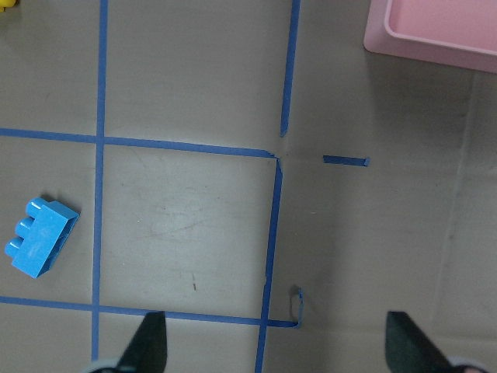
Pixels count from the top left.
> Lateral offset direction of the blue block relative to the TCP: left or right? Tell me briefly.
To center on the blue block, the arm must translate left.
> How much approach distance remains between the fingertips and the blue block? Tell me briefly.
The gripper's remaining advance to be level with the blue block is 30.6 cm.
